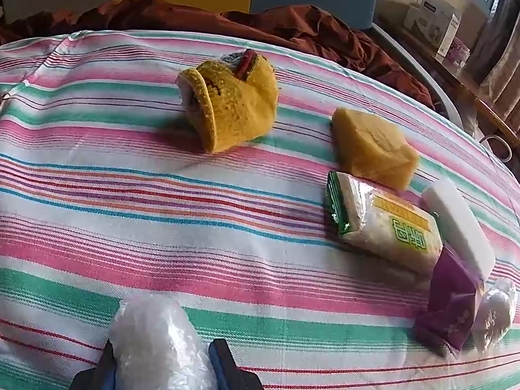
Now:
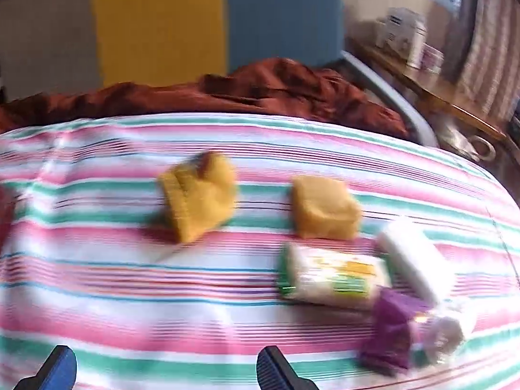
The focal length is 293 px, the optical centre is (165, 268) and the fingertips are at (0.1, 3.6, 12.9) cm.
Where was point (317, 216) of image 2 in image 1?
[373, 150]
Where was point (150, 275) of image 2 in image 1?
[163, 186]
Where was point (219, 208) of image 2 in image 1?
[257, 118]
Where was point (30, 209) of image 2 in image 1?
[12, 108]
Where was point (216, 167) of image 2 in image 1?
[258, 68]
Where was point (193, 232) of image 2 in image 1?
[223, 142]
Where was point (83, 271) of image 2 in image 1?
[70, 177]
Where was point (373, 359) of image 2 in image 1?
[430, 332]
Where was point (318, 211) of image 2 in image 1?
[374, 145]
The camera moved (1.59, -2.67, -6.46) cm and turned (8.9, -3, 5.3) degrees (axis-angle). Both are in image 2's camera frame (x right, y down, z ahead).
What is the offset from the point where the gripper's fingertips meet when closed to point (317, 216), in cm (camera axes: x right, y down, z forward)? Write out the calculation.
In image 1: (373, 150)
Lens distortion: too large to triangulate
Estimated depth ≈ 22.4 cm
Right of the camera ≈ 13.0 cm
Down from the camera ≈ -4.5 cm
From the fingertips = (right, down, depth) - fingertips = (13.0, -4.5, 22.4) - (0.1, 3.6, 12.9) = (12.9, -8.1, 9.5) cm
Would the fingertips close on that exact spot? no
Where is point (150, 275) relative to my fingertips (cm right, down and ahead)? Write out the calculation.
In image 1: (163, 186)
Lens distortion: small
Corrected for the turn = (163, 186) rotated by (-8.9, 3, -5.3) degrees = (173, 233)
Parallax in y = 233 - 275 = -42 px
Pixels from centre = 233 - 268 = -35 px
Depth = (focal length × move down - pixels from centre × move ahead) / parallax = (293 × (-2.67) - (-35) × (-6.46)) / (-42) = (-782.31 - 226.1) / (-42) = -1008.41 / (-42) = 24.0 cm
Right of the camera = (x - centre x) × depth / focal length = (150 - 165) × 24.0 / 293 = -1.2 cm
Down from the camera = (y - centre y) × depth / focal length = (275 - 268) × 24.0 / 293 = 0.6 cm
From the fingertips = (right, down, depth) - fingertips = (-1.2, 0.6, 24.0) - (0.1, 3.6, 12.9) = (-1.3, -3.0, 11.1) cm
Would the fingertips close on that exact spot? no
